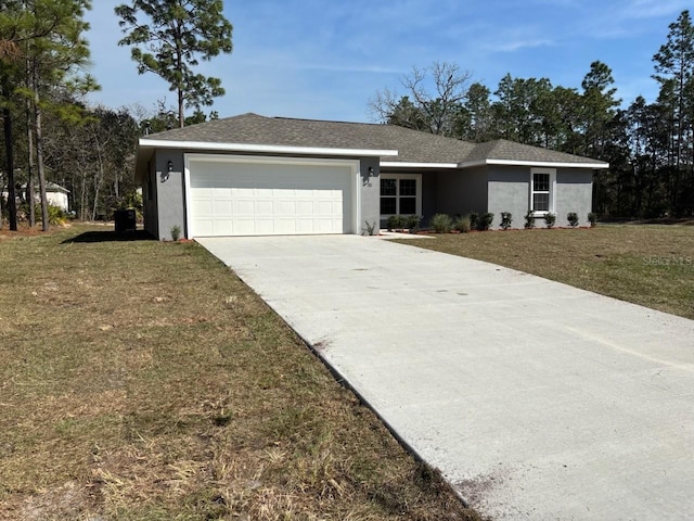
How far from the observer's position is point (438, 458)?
8.91 ft

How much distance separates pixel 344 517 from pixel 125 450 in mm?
1316

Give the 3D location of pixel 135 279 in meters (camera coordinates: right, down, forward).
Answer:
(-3.35, 0.30, 7.96)

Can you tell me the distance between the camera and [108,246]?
1286 centimetres

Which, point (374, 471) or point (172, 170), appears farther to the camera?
point (172, 170)

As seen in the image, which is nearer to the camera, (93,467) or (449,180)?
(93,467)

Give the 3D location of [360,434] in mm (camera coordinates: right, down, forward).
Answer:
(81, 1034, 2990)

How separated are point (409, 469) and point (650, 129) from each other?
1704 inches

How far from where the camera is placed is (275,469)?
261 cm

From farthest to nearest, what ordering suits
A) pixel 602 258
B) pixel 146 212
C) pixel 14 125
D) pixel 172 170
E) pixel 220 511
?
1. pixel 14 125
2. pixel 146 212
3. pixel 172 170
4. pixel 602 258
5. pixel 220 511

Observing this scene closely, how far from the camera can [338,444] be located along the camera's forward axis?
2.87 m

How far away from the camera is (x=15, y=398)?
342 cm

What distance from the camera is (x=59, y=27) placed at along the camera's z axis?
1703 cm

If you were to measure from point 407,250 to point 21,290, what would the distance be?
298 inches

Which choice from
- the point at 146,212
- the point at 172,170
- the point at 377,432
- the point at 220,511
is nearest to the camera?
the point at 220,511

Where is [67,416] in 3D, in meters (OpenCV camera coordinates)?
(-1.76, 0.98, 3.17)

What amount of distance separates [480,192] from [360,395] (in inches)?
631

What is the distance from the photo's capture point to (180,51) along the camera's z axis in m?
30.1

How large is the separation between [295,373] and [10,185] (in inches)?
842

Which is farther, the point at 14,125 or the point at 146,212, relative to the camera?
the point at 14,125

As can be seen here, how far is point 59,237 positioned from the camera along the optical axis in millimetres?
17672

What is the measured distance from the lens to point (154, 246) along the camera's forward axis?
12.4m

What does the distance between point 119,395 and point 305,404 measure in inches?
51.3
